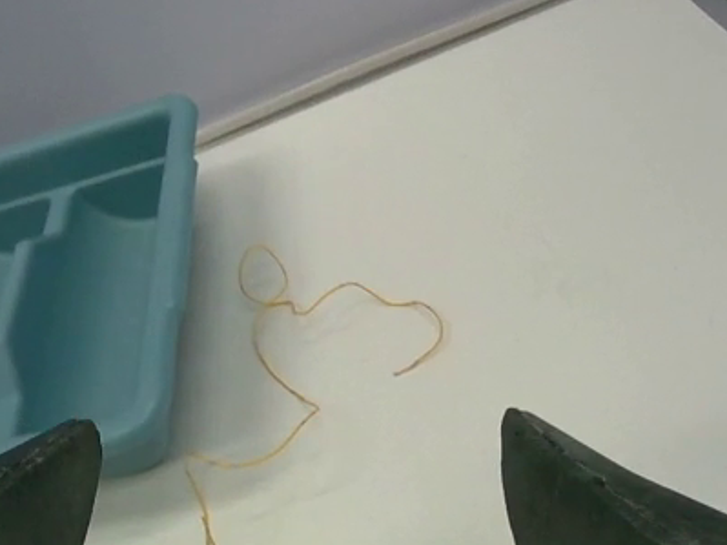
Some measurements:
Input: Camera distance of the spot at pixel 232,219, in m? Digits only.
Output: 0.585
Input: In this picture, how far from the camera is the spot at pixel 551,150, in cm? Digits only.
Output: 54.0
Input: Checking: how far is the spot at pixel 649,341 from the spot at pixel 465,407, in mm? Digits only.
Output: 111
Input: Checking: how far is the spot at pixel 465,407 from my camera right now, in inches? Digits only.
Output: 16.5
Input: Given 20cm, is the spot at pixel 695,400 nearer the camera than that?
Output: No
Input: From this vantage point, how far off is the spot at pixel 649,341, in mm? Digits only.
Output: 418
